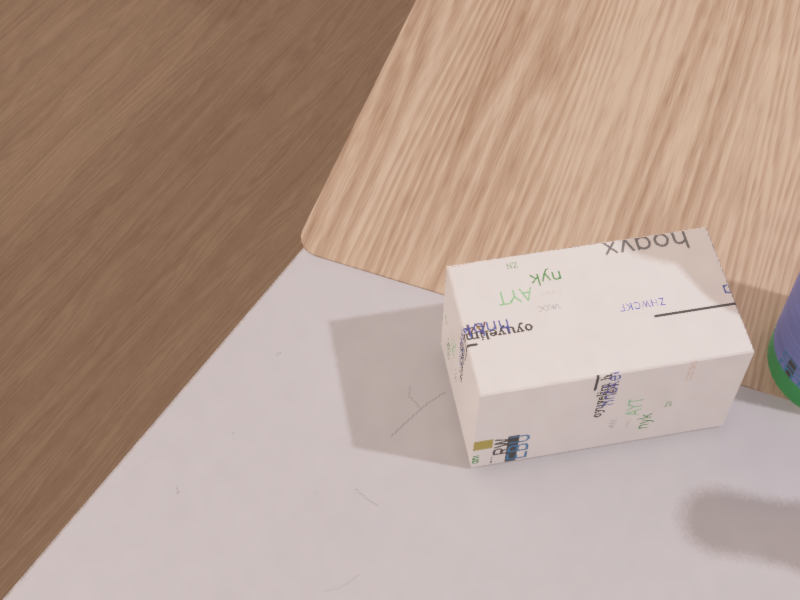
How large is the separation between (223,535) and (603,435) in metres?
0.193

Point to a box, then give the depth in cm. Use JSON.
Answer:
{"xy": [591, 345], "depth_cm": 64.6}

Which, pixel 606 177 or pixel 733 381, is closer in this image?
pixel 733 381

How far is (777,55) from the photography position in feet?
2.782

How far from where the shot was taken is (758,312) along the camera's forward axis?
0.745 m

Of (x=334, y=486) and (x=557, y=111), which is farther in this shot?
(x=557, y=111)

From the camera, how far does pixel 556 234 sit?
0.772 meters

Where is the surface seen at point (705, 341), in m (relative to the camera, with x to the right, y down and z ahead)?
(0.143, 0.019, 0.648)

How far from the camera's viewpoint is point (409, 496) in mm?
685

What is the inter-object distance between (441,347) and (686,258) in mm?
139

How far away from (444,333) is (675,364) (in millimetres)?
127

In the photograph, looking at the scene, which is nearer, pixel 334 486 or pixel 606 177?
pixel 334 486

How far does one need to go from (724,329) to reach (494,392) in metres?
0.115

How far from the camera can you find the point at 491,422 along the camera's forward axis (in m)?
0.655

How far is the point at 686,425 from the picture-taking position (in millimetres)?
698

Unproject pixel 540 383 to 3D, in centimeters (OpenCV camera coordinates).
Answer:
(6.4, 3.8, 63.4)

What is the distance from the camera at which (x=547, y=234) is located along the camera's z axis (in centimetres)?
77.2

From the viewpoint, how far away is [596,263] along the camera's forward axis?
0.671 metres
